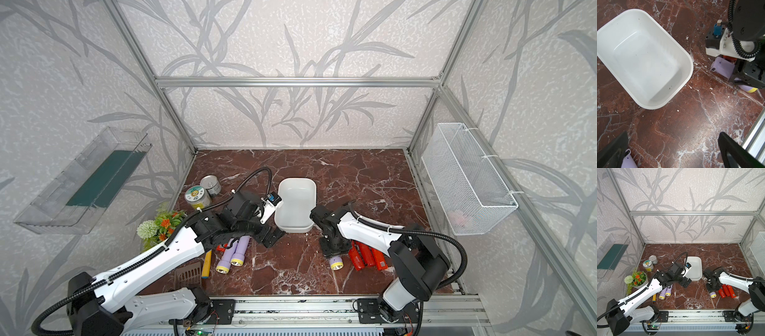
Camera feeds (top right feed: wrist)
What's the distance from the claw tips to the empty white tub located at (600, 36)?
11.5 inches
